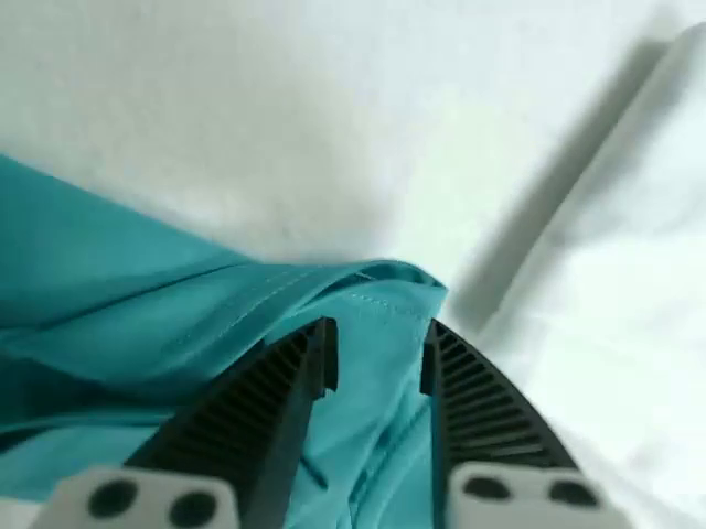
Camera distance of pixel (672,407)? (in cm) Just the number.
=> 16.4
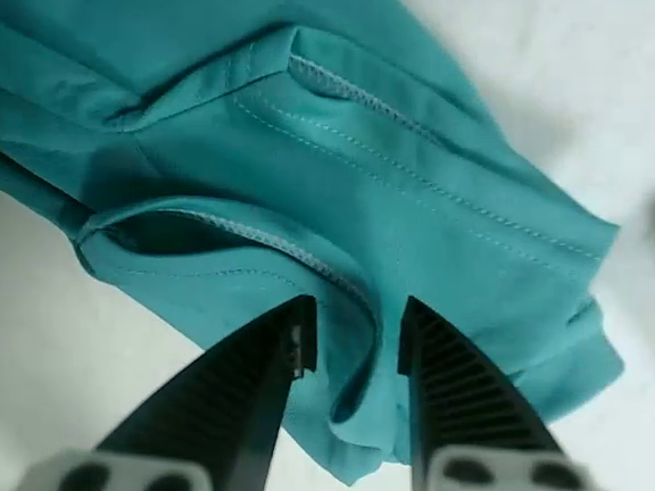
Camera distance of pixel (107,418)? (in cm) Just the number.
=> 22.1
